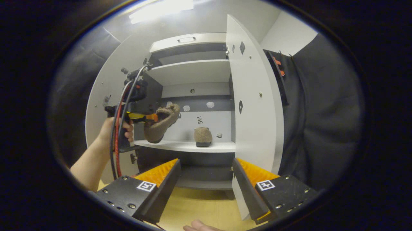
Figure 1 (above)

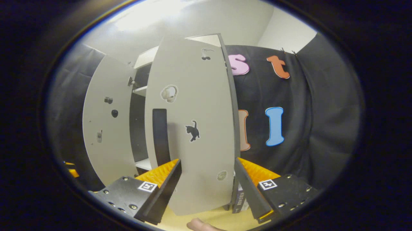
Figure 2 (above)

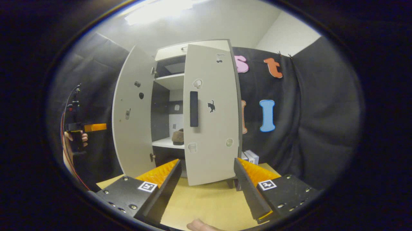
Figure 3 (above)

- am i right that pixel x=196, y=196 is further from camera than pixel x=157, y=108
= No.
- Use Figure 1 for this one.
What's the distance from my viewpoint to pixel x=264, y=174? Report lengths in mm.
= 87
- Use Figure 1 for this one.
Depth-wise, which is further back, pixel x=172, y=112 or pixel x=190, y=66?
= pixel x=190, y=66
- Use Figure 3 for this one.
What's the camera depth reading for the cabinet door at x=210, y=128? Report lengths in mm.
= 421
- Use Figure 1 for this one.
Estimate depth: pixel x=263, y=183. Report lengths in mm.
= 64
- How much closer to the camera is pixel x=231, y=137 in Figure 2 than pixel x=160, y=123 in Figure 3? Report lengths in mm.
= 346
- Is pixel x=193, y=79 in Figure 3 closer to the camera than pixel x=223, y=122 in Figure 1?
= Yes.
